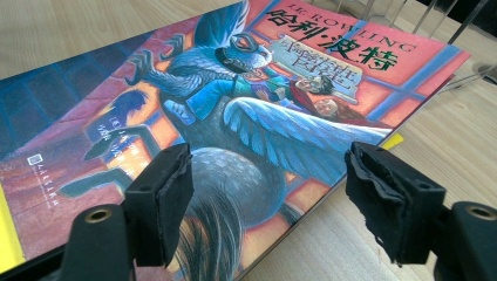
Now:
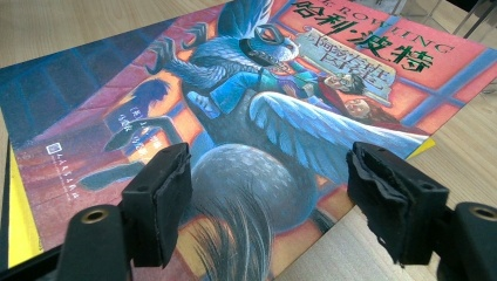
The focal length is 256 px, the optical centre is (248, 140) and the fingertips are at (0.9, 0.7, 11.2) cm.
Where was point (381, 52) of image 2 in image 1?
[349, 54]
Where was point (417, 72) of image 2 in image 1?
[383, 70]
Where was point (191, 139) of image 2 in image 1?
[168, 145]
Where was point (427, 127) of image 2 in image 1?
[390, 120]
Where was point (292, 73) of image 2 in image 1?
[265, 79]
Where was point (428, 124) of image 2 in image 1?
[391, 118]
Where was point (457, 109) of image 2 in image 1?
[419, 103]
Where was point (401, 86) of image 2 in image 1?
[367, 84]
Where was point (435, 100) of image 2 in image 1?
[398, 95]
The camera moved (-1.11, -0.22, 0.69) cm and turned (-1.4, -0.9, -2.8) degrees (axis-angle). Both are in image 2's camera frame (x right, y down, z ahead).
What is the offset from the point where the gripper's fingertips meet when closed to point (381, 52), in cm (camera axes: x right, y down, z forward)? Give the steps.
In image 1: (349, 54)
Lens distortion: small
With the camera's turn undone = (349, 54) rotated by (1.4, 0.9, 2.8) degrees = (359, 52)
Shift in x = 359 − 381 = -22 px
Pixels from centre = 359 − 248 = 111 px
Depth = (focal length × move right − pixels from centre × move ahead) ÷ shift = (256 × (-1.11) − 111 × 0.69) ÷ (-22) = (-284.16 − 76.59) ÷ (-22) = -360.75 ÷ (-22) = 16.4 cm
Right of the camera = (x − centre x) × depth ÷ focal length = (381 − 248) × 16.4 ÷ 256 = 8.5 cm
Down from the camera = (y − centre y) × depth ÷ focal length = (52 − 140) × 16.4 ÷ 256 = -5.6 cm
From the fingertips = (right, down, depth) − fingertips = (8.5, -5.6, 16.4) − (0.9, 0.7, 11.2) = (7.6, -6.3, 5.2) cm
Is that point where the fingertips would close? no
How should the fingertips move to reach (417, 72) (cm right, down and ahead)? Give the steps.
In image 1: (383, 70)
Lens distortion: small, but there's too little parallax to triangulate reliably
Estimated depth ≈ 14.7 cm
Right of the camera ≈ 9.9 cm
Down from the camera ≈ -4.0 cm
From the fingertips = (right, down, depth) − fingertips = (9.9, -4.0, 14.7) − (0.9, 0.7, 11.2) = (9.0, -4.7, 3.5) cm
Is that point where the fingertips would close? no
